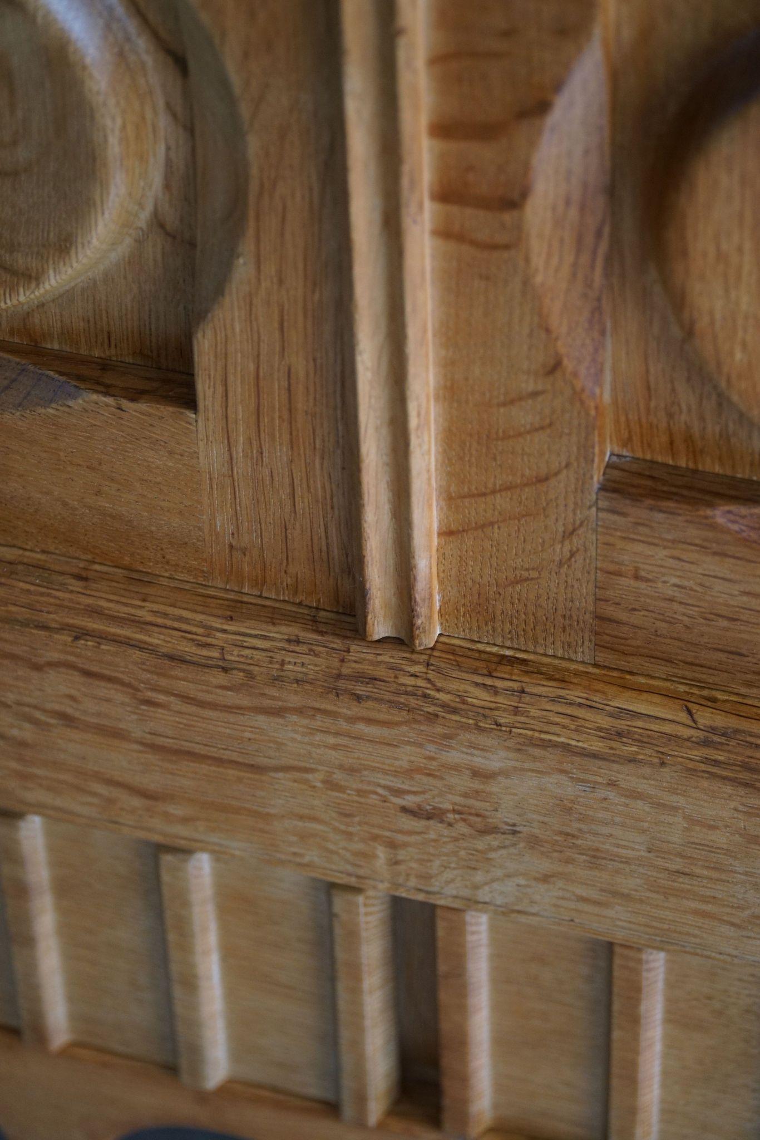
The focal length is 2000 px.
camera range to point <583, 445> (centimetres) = 52.6
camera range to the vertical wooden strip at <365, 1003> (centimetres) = 62.7
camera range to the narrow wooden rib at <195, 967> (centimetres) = 64.5
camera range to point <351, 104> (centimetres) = 49.8
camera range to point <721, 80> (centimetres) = 48.3
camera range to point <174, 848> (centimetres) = 62.2
